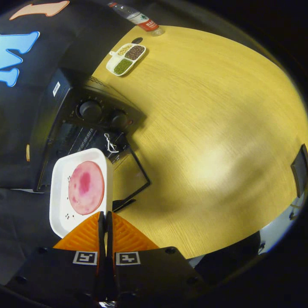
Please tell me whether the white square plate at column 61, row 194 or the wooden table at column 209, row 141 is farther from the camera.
wooden table

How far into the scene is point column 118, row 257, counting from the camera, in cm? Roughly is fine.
6

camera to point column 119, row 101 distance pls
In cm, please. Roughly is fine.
23

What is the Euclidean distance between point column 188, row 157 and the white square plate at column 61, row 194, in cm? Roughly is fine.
24

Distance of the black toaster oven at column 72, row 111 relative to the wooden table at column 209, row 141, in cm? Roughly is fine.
24

